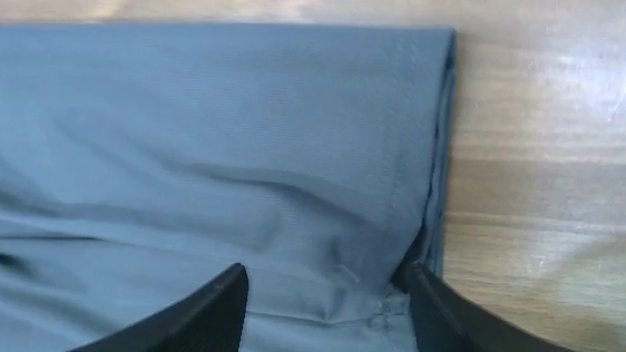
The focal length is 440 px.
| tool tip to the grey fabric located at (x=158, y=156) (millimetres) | 132 |
